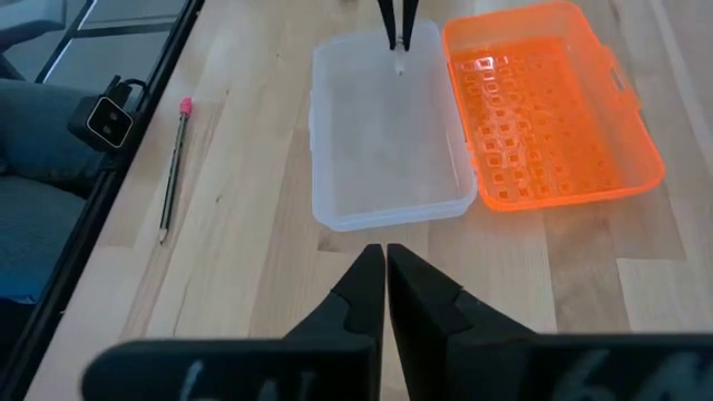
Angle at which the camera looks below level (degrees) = 61°
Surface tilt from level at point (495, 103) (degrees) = 1°
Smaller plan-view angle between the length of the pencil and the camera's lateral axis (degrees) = 88°
